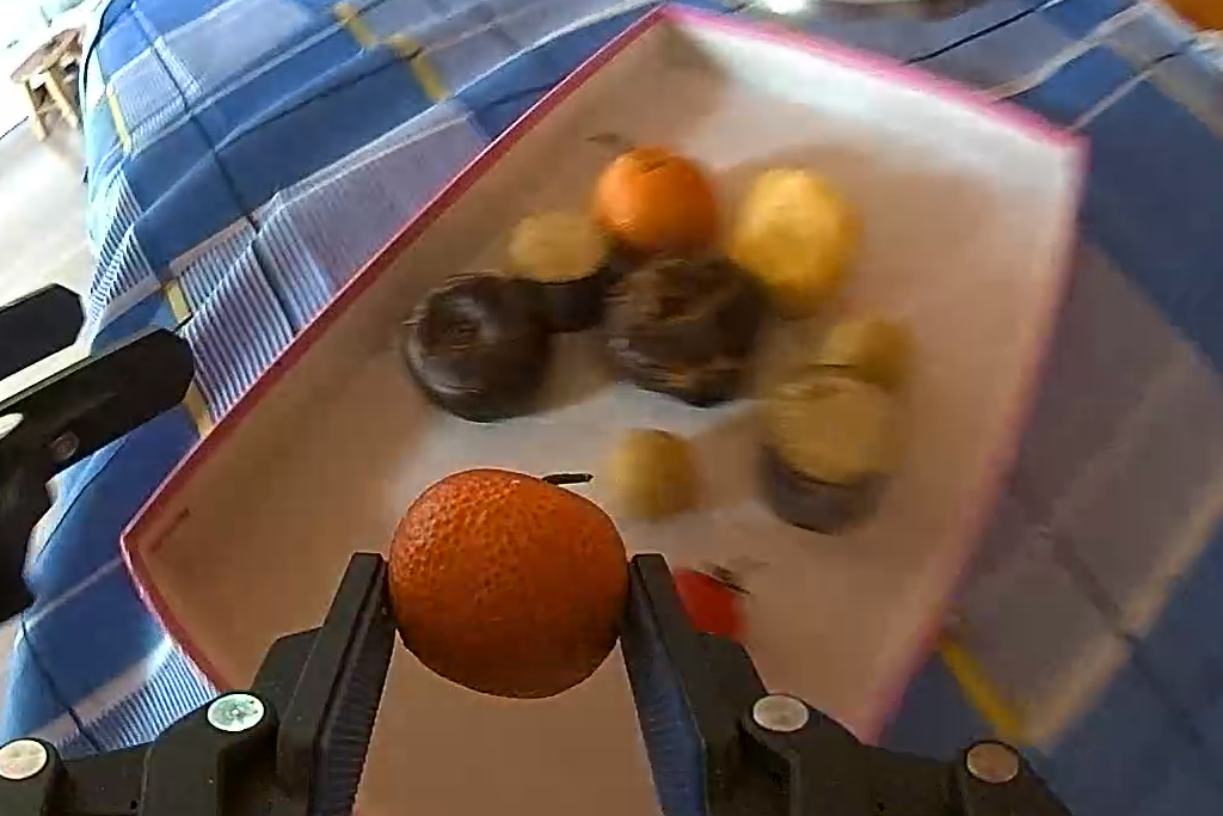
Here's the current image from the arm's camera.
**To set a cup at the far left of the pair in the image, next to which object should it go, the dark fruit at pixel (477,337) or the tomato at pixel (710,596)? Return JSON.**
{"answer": "the dark fruit"}

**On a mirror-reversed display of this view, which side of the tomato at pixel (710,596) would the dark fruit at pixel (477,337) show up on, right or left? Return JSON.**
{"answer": "right"}

